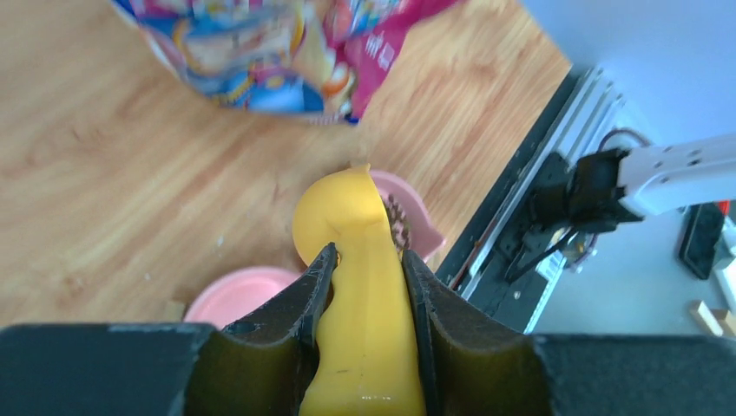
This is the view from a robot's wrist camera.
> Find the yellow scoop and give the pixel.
345,206
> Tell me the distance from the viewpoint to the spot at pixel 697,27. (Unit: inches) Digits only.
21.2
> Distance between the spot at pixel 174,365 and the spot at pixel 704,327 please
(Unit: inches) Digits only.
34.9
